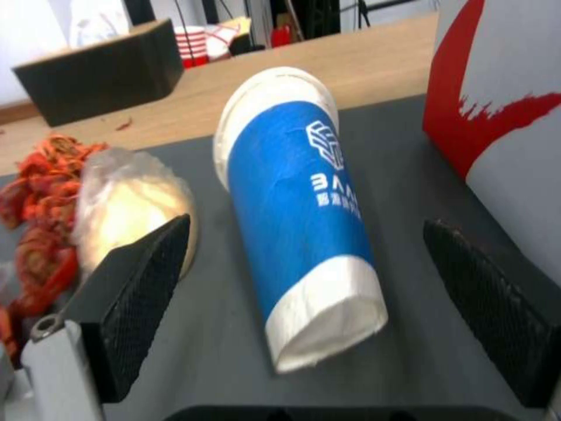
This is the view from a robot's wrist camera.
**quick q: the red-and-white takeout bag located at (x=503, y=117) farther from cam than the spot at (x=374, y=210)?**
No

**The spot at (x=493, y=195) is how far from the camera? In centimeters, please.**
Approx. 16.4 centimeters

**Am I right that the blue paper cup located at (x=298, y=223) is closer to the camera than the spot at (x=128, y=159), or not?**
Yes

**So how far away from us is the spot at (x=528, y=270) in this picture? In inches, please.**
Approx. 3.3 inches

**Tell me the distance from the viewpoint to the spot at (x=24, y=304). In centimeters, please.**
Approx. 19.4 centimeters

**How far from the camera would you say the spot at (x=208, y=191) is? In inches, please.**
Approx. 10.6 inches

